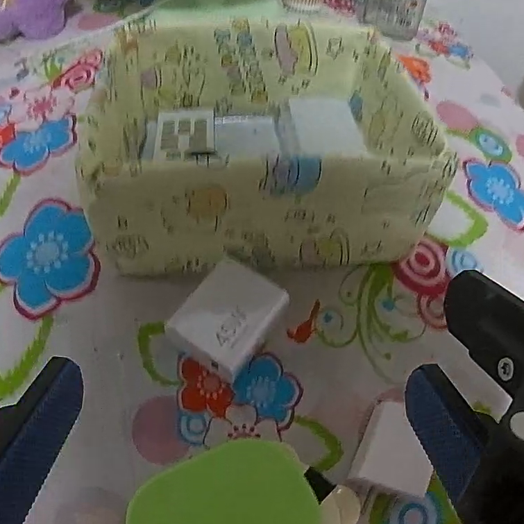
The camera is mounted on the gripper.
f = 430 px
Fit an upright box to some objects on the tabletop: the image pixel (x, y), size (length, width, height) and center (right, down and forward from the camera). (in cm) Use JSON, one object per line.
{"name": "fabric storage box", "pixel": [150, 217], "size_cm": [19.6, 16.1, 9.9], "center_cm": [-0.1, -8.1, 27.0]}

